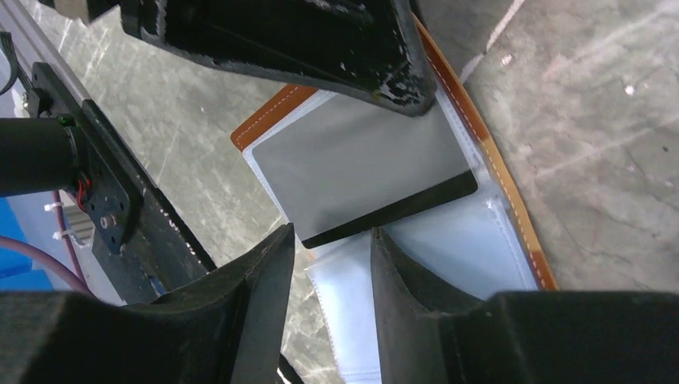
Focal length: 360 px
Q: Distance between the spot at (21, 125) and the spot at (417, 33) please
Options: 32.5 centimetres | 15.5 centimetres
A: 32.5 centimetres
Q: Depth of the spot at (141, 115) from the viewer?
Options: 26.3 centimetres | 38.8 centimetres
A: 26.3 centimetres
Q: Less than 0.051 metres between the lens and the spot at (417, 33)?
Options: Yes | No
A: No
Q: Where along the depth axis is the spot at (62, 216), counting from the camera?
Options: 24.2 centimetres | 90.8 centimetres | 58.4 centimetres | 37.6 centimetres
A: 37.6 centimetres
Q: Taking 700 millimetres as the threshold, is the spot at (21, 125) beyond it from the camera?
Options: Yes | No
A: No
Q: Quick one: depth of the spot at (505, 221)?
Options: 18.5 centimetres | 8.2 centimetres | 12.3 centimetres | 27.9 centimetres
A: 12.3 centimetres
